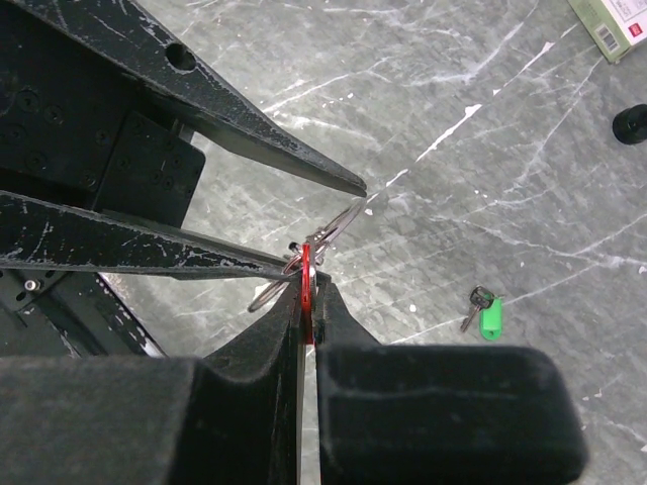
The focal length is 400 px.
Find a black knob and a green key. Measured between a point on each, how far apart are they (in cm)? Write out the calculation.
Black knob: pixel (630, 123), depth ≈ 43.1 cm
Green key: pixel (492, 315), depth ≈ 42.4 cm
Offset across the image ≈ 26.0 cm
Depth offset = 43.1 - 42.4 = 0.7 cm
Total distance = sqrt(offset across the image^2 + depth offset^2) = sqrt(26.0^2 + 0.7^2) = 26.0 cm
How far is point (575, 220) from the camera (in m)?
0.440
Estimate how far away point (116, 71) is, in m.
0.126
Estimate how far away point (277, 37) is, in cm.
43.2
